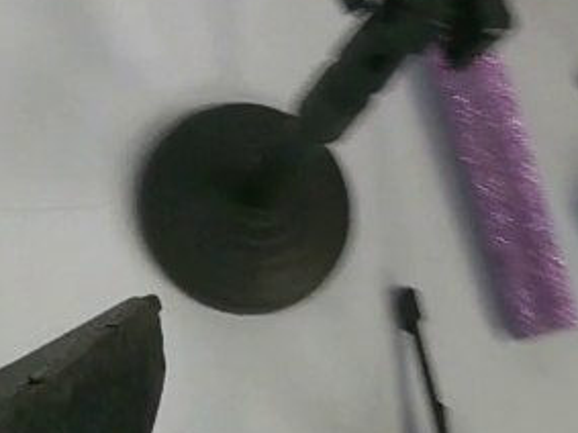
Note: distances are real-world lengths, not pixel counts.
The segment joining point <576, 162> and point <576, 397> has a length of 5.9 inches.
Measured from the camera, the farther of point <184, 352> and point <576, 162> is point <576, 162>.
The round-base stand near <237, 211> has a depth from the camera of 17.2 inches.
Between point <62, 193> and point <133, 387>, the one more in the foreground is point <133, 387>.
